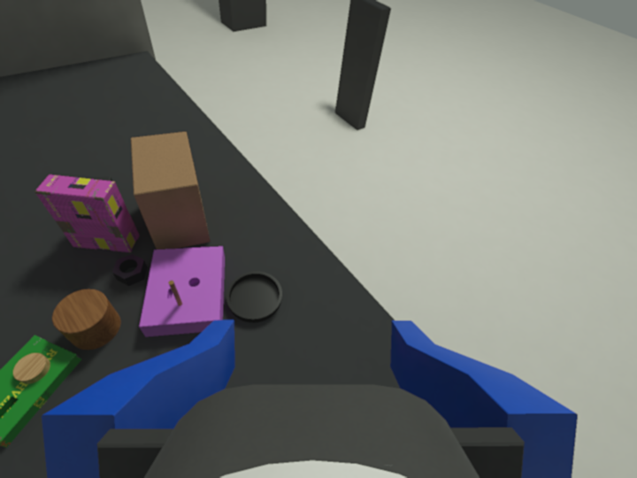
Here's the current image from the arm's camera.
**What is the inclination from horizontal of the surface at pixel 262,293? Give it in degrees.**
0

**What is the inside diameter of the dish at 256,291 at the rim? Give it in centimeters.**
4.8

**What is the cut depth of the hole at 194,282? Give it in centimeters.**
0.9

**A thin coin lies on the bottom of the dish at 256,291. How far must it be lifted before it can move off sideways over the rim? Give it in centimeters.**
0.7

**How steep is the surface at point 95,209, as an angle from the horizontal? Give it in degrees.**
90

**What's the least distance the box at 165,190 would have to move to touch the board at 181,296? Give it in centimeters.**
1.2

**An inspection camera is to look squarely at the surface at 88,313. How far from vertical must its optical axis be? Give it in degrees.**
0

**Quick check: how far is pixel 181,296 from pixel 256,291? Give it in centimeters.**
6.9

